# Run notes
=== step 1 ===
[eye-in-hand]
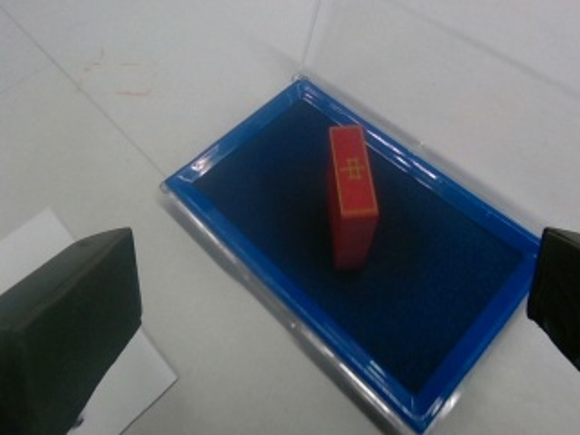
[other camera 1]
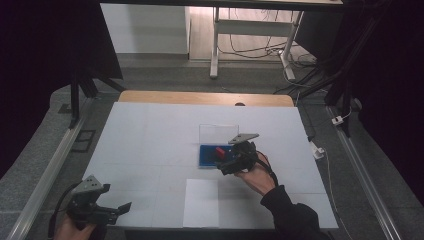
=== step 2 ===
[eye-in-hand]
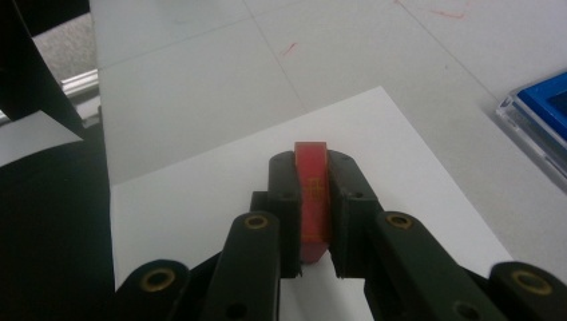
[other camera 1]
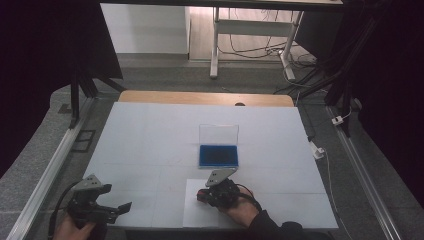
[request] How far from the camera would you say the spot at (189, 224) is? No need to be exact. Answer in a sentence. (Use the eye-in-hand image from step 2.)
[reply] The spot at (189, 224) lies at roughly 5 inches from the camera.
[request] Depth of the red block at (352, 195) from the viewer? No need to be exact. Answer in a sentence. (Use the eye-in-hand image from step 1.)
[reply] The depth of the red block at (352, 195) is 4 inches.
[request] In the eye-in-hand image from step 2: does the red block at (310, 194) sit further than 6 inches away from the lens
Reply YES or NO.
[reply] NO
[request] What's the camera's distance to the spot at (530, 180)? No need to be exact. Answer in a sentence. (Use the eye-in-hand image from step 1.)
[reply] From where the picture was taken, the spot at (530, 180) is about 7 inches away.
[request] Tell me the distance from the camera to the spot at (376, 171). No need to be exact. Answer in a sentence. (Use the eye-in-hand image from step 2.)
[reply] The z-distance from the camera to the spot at (376, 171) is 5 inches.
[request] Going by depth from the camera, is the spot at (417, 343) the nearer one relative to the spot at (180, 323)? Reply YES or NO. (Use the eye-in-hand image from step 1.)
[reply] YES
